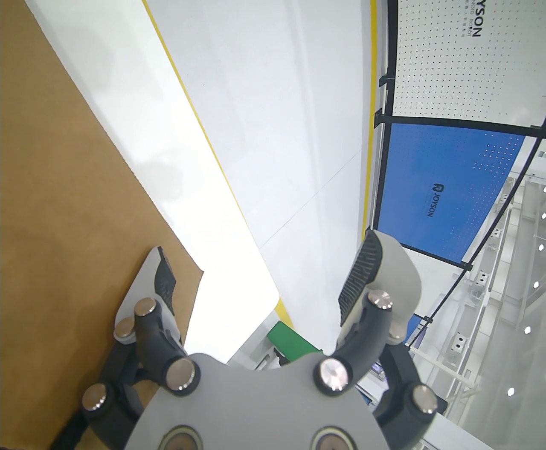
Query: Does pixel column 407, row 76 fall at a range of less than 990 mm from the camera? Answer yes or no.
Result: No.
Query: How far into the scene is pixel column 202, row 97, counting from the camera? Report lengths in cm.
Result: 75.5 cm.
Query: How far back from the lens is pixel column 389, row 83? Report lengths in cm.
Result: 159.0 cm.
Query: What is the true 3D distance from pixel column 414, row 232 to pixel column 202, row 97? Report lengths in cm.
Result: 251.7 cm.
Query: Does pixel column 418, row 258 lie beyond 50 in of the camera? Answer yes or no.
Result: Yes.
